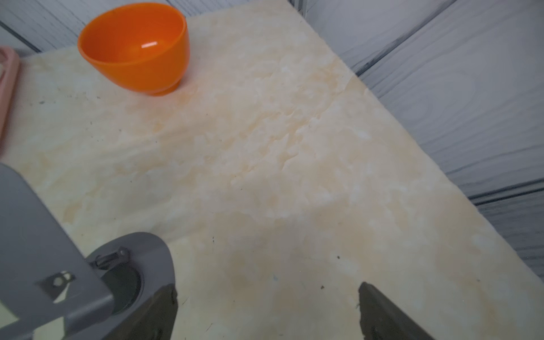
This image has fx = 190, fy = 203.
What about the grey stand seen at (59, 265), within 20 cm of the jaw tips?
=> yes
